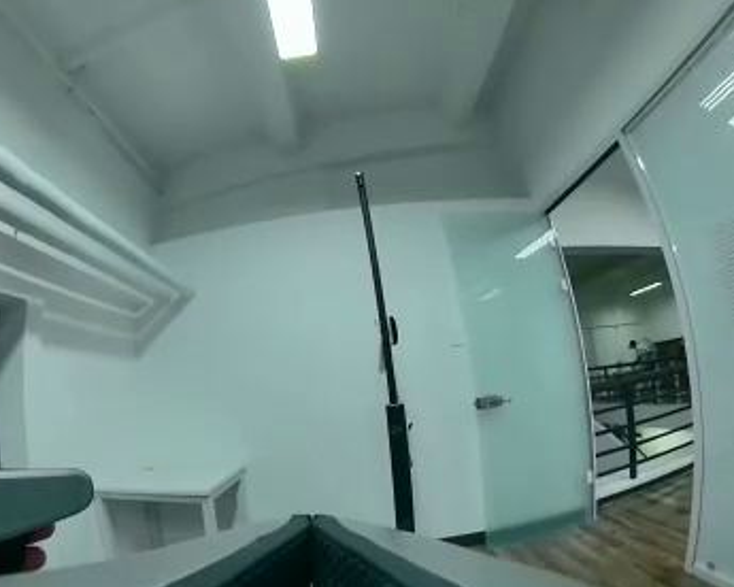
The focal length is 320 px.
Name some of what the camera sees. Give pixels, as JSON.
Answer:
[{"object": "whiteboard", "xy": [381, 358]}]

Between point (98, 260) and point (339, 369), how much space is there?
5.211 ft

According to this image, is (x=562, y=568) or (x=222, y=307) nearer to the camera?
(x=562, y=568)

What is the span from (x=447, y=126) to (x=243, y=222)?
195.9 cm

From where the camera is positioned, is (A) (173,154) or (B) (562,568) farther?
(A) (173,154)

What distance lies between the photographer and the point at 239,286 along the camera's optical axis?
2.197 m

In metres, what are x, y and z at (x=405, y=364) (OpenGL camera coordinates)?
(0.260, -0.462, -2.097)

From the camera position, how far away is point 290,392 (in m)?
1.985

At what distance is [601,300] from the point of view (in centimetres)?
254.1

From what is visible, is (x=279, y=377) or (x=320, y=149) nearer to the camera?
(x=279, y=377)

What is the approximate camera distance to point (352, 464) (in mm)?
1872

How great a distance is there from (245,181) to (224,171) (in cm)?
24.6

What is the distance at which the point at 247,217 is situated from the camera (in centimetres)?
244.2

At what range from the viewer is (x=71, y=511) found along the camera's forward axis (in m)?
0.100

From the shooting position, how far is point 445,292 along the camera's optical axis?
7.402ft

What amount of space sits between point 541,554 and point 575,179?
246.9cm

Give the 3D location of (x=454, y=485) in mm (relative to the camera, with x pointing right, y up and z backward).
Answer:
(620, -1237, -1885)

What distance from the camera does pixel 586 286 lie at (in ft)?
8.423
